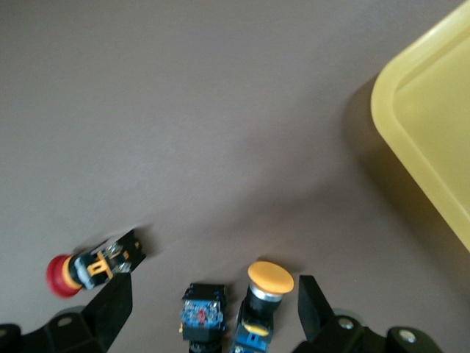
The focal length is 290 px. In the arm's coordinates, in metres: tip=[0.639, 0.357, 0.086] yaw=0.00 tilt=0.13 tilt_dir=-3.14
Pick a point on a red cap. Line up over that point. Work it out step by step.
Red cap: at (58, 276)
Going straight down, the gripper lands at: (236, 233)
Error right in the picture ≈ -0.147 m
Error up in the picture ≈ -0.031 m
Picture right, in the arm's axes = (cos(yaw), sin(yaw)) = (cos(0.00), sin(0.00)) = (1.000, 0.000)
Picture up, in the arm's axes = (-sin(yaw), cos(yaw)) = (0.000, 1.000)
Move = error right · picture right + error up · picture up = -0.147 · (1.000, 0.000) + (-0.031) · (0.000, 1.000) = (-0.147, -0.031) m
New position = tip + move = (0.639, 0.357) + (-0.147, -0.031) = (0.492, 0.326) m
Distance to move = √((-0.147)² + (-0.031)²) = 0.150 m
Lined up already (within 0.02 m)? 0.150 ≥ 0.02, so no
